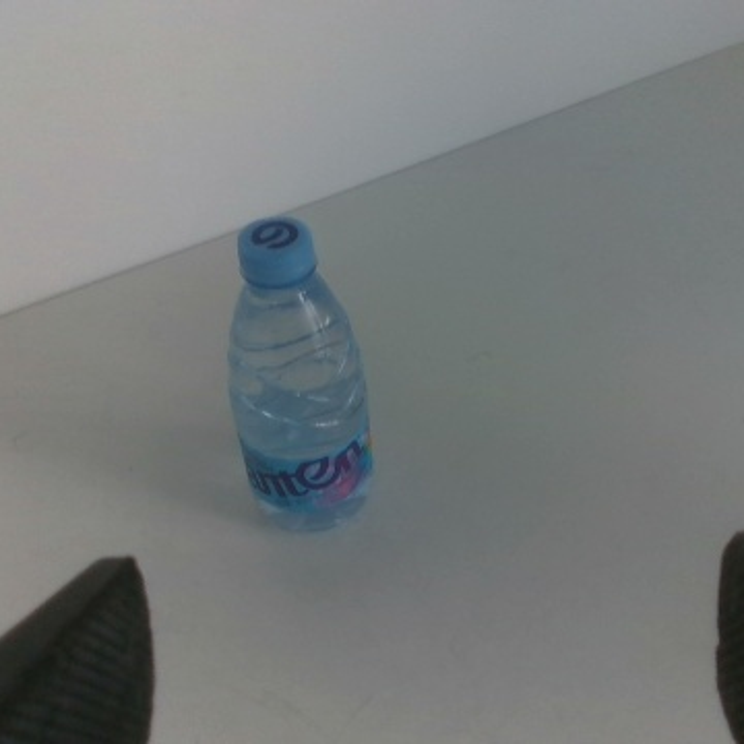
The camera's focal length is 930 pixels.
Real-world size, the bottle vs the ribbed blue cap located at x=277, y=257: the larger one is the bottle.
Going from the ribbed blue cap located at x=277, y=257 to the bottle located at x=296, y=362 in camera left/right, up/down and forward/back terms: 0.2 inches right, 1.7 inches down and 1.0 inches forward.
